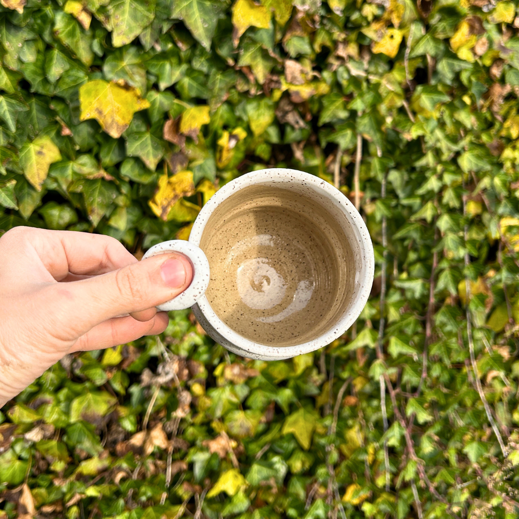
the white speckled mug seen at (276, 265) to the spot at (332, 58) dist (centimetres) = 12.0
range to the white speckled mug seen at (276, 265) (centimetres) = 28.3
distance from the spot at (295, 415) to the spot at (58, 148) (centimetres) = 20.4
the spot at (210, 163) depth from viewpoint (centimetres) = 31.3
